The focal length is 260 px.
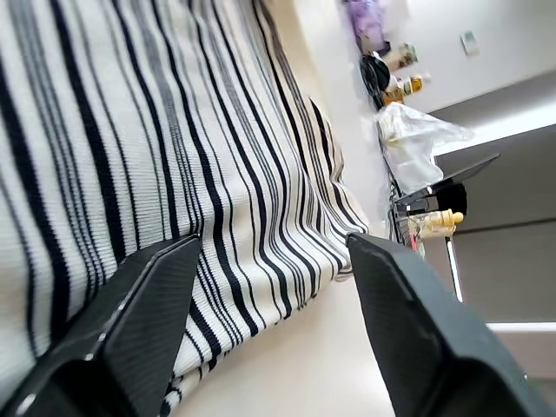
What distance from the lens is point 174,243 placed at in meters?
0.09

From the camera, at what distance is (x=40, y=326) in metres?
0.06

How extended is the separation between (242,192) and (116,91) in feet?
0.19

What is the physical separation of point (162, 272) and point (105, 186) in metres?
0.03

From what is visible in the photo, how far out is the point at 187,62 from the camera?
11.5 cm

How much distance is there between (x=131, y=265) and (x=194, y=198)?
0.04 meters

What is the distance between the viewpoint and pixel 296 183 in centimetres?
16.1

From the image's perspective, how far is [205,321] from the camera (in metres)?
0.10

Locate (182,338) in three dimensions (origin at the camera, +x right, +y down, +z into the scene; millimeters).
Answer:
(-29, 35, 81)

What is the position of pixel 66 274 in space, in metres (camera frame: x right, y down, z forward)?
(-0.052, 0.012, 0.065)

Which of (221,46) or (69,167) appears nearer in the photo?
(69,167)

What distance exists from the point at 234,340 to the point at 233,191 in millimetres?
62

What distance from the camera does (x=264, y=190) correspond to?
13.5cm

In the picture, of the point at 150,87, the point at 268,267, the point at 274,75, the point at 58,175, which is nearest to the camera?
the point at 58,175

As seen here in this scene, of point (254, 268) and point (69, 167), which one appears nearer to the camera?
point (69, 167)

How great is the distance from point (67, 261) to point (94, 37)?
70 millimetres

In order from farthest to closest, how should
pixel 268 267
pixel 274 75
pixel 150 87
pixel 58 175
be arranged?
pixel 274 75 → pixel 268 267 → pixel 150 87 → pixel 58 175

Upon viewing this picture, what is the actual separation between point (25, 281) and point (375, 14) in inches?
36.13

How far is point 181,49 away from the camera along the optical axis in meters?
0.11

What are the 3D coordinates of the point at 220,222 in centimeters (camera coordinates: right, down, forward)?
(-2.3, -0.1, 11.0)

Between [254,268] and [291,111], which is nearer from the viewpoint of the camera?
[254,268]

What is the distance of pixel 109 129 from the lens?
81 millimetres

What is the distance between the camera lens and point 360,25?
0.71m
